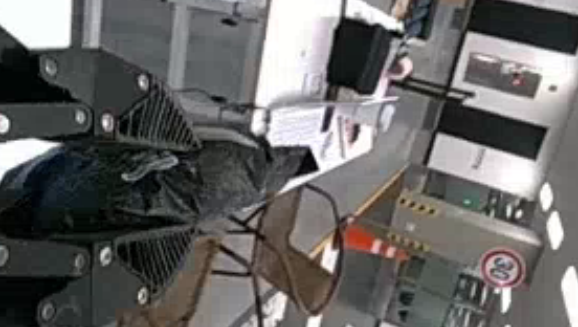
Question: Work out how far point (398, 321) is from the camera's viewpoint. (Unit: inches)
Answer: 422.3 inches

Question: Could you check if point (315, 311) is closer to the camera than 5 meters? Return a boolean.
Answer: True

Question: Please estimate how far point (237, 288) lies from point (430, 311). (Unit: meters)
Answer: 8.454 meters

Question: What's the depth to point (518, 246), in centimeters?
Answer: 716.1 centimeters

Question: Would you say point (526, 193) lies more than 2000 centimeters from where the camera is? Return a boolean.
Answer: False

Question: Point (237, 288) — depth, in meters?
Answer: 3.171 meters

